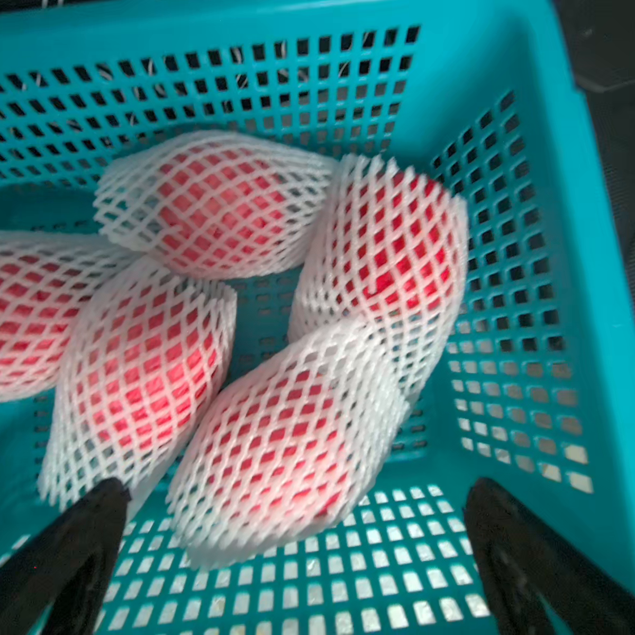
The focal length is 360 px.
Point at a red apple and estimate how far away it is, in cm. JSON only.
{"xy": [151, 380], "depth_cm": 16.8}
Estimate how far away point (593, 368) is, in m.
0.135
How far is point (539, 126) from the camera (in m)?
0.151
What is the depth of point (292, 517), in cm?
15.7
